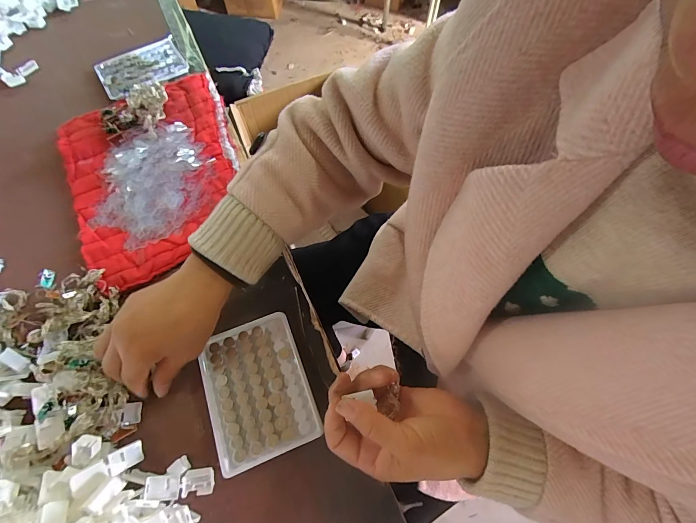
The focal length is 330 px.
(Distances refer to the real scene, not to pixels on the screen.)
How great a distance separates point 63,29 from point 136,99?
0.352 meters

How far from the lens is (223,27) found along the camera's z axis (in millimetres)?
905

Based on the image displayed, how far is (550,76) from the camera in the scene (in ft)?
0.607

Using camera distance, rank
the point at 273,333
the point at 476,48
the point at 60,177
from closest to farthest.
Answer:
1. the point at 476,48
2. the point at 273,333
3. the point at 60,177

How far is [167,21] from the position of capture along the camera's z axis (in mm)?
620

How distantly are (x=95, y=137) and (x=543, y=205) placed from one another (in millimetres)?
566

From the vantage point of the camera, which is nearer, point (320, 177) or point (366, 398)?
point (366, 398)

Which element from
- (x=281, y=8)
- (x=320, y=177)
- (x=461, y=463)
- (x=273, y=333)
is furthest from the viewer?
(x=281, y=8)

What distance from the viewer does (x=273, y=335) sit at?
35.1 centimetres

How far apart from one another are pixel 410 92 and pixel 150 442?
0.396 meters

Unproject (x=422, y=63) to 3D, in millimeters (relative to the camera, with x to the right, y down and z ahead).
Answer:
(56, -149, 248)

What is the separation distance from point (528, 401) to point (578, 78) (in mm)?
207

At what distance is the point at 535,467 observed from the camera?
253mm

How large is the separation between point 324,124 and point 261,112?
651 millimetres

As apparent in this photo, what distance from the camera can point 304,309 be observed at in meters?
0.376

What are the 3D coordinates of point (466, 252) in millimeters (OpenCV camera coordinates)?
(77, -6, 214)

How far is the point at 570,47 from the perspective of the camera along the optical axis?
17.5 centimetres

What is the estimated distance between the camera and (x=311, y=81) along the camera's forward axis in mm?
873

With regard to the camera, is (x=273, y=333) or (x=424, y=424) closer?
(x=424, y=424)

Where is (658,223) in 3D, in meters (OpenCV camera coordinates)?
(0.146, -0.018, 0.155)

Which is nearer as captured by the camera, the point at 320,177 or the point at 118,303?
the point at 320,177

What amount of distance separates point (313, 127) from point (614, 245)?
0.246 metres

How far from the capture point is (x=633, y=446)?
0.617ft
